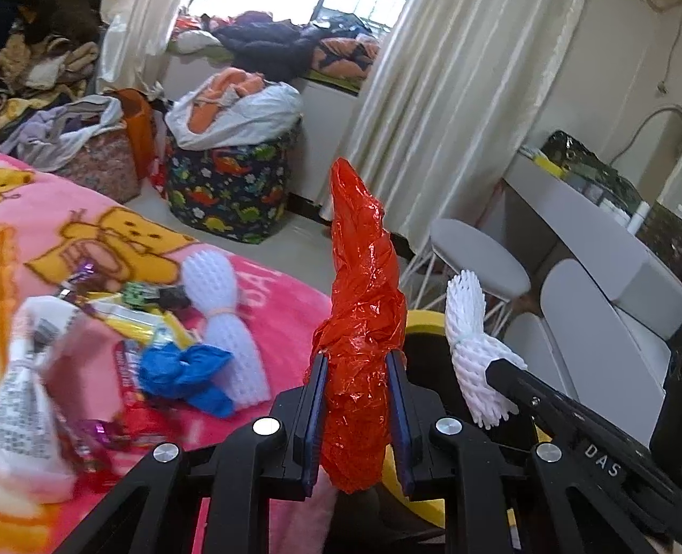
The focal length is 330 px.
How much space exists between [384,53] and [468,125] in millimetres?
440

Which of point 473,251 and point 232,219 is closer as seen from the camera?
point 473,251

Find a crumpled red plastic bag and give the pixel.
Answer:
(361,321)

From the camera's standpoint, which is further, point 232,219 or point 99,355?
point 232,219

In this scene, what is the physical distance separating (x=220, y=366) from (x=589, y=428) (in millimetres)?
230

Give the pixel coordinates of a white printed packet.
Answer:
[28,391]

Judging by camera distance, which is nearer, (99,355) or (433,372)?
(99,355)

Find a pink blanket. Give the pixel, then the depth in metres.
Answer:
(268, 305), 0.356 metres

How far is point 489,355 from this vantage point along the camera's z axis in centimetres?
20.2

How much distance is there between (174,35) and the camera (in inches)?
45.67

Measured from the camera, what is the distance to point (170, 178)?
114.1cm

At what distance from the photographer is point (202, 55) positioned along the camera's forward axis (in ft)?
4.09

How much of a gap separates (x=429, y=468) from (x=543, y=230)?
1612 millimetres

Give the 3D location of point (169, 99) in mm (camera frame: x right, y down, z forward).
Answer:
(-911, -941, 1382)

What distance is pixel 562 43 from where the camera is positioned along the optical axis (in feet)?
2.81

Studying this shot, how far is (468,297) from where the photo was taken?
25.9 cm

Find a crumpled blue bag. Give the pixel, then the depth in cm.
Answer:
(188, 375), 20.1 cm

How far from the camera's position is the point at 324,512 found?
218mm

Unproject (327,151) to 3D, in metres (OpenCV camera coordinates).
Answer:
(-0.063, -0.563, 1.406)

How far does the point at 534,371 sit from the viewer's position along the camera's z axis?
2.305ft

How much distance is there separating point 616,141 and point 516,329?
45.61 inches
